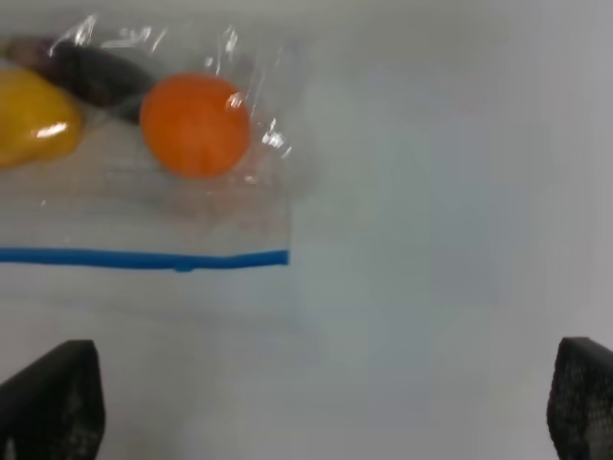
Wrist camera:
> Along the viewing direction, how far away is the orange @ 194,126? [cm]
Close to 40.7 cm.
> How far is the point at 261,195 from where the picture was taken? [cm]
Somewhere near 44.8 cm.
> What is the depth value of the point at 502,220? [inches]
Approximately 16.2 in.
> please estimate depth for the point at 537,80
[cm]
Depth: 43.9 cm.
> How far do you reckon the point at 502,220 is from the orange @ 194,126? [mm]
Close to 225 mm.
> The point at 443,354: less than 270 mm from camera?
Nope.
